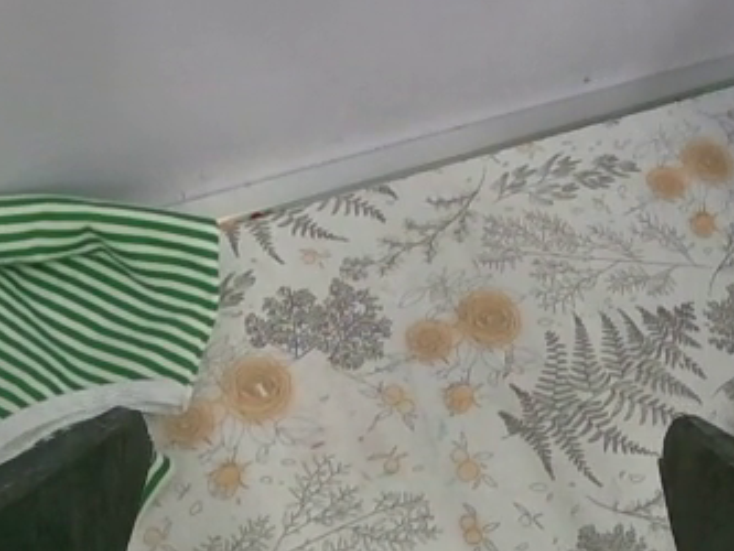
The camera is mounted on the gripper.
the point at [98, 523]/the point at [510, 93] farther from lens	the point at [510, 93]
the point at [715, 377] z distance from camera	52 cm
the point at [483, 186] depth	58 cm
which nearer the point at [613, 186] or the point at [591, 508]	the point at [591, 508]
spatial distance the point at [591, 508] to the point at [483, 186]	22 cm
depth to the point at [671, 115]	62 cm
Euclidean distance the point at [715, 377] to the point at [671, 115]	21 cm
